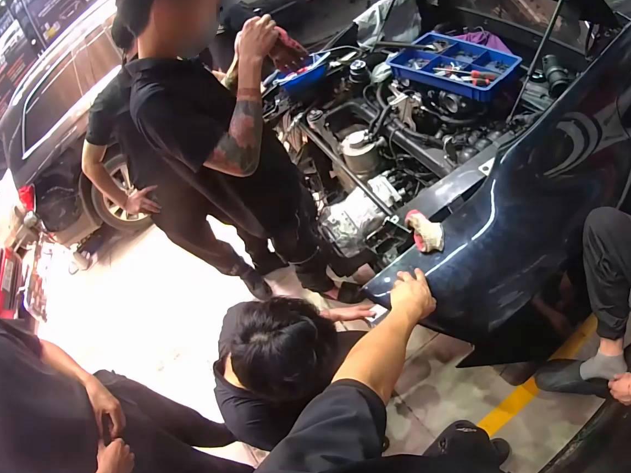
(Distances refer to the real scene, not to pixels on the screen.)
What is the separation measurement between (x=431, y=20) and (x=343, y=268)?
4.523 feet

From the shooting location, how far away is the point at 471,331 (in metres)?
0.79

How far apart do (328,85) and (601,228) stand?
4.311 feet

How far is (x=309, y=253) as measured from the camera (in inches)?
48.76

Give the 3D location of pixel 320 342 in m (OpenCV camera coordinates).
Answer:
(0.004, 0.212, 0.659)

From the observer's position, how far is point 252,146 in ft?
2.43

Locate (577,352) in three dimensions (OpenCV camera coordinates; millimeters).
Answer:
(1117, 541, 1090)

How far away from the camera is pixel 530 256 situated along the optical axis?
1150mm

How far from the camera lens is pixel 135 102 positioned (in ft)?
1.99

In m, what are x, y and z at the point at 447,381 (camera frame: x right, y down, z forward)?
(0.556, 0.659, 1.322)

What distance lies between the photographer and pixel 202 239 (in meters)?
1.55

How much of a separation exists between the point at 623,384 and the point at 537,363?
358mm

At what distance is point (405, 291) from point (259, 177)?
536 mm

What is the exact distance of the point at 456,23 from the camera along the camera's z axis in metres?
1.42

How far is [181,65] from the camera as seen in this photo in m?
0.72

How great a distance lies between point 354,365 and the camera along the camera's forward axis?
415 millimetres
